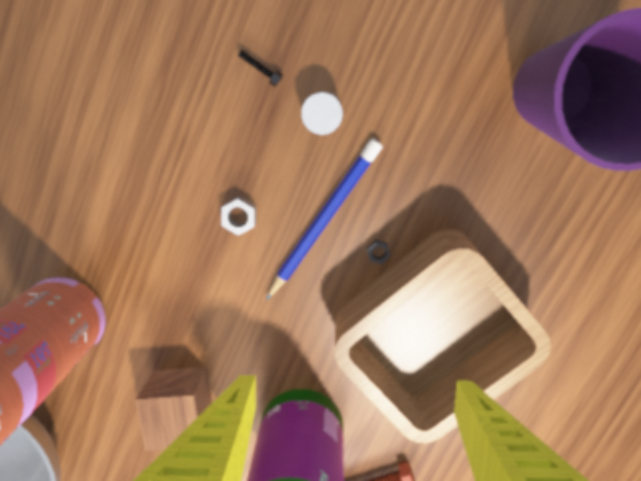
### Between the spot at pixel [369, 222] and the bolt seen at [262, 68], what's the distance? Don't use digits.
Four inches.

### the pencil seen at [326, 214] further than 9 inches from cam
Yes.

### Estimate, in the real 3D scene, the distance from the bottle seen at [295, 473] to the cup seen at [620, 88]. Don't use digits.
Ten inches.

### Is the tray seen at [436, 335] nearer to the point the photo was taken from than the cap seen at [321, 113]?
No.

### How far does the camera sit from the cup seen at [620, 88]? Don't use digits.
Twelve inches.

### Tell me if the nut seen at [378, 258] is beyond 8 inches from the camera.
Yes.

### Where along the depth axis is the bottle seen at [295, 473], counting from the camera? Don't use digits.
Twelve inches.

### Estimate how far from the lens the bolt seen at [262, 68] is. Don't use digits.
Thirteen inches.

